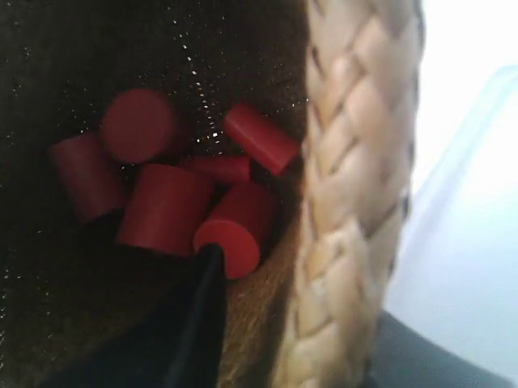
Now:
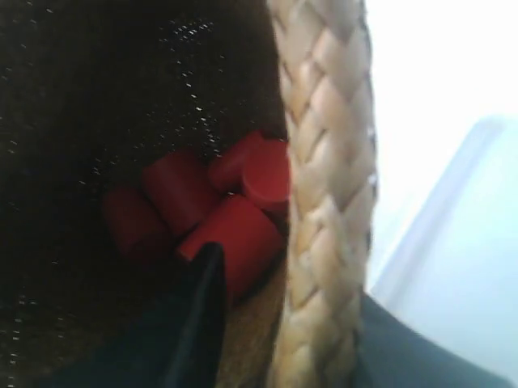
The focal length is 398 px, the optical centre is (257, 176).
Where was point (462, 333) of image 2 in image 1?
[486, 280]
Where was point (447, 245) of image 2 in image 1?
[470, 182]
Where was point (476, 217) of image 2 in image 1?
[503, 149]
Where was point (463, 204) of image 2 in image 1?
[488, 136]
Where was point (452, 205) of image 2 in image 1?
[475, 137]
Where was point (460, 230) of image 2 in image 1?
[484, 165]
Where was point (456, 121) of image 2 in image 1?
[480, 40]
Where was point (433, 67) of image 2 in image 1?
out of view
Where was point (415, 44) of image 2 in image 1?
out of view
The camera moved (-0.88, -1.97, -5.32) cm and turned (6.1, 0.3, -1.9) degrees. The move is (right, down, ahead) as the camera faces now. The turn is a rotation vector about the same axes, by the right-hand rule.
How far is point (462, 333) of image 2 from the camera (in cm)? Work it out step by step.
In image 1: (486, 280)
Lens distortion: small
Without the rotation = (486, 280) rotated by (-6.1, -0.3, 1.9) degrees = (487, 334)
Parallax in x = 487 − 462 = 25 px
Pixels from centre = 487 − 257 = 230 px
Depth = (focal length × move right − pixels from centre × move ahead) / parallax = (398 × (-0.88) − 230 × (-5.32)) / 25 = (-350.24 − (-1223.6)) / 25 = 873.36 / 25 = 34.9 cm
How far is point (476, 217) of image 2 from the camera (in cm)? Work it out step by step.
In image 1: (503, 149)
Lens distortion: small
Without the rotation = (503, 149) rotated by (-6.1, -0.3, 1.9) degrees = (500, 200)
Parallax in x = 500 − 476 = 24 px
Pixels from centre = 500 − 257 = 243 px
Depth = (focal length × move right − pixels from centre × move ahead) / parallax = (398 × (-0.88) − 243 × (-5.32)) / 24 = (-350.24 − (-1292.76)) / 24 = 942.52 / 24 = 39.3 cm
